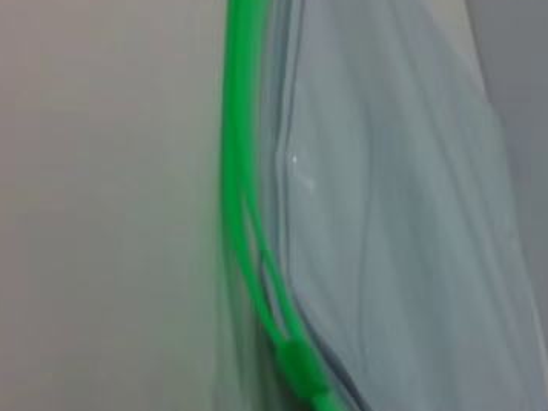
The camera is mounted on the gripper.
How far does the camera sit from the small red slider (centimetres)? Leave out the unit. not in view
